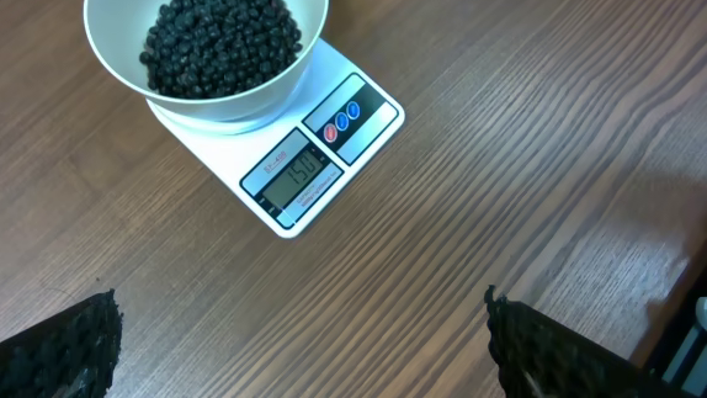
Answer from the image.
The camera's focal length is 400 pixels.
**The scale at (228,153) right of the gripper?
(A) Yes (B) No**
B

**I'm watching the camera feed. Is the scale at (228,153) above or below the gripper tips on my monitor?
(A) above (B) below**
A

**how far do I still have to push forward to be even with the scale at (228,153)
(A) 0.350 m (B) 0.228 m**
B

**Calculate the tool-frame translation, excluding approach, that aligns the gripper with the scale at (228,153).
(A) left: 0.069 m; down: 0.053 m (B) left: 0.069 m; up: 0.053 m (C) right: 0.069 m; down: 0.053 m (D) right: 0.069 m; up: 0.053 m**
A

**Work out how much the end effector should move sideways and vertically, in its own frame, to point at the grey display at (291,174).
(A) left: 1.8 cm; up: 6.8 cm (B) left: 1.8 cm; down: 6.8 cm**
B

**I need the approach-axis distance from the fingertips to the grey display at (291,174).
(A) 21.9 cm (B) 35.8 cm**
A

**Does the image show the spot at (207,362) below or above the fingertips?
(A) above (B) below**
B

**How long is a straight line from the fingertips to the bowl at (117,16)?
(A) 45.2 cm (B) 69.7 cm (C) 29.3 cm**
C

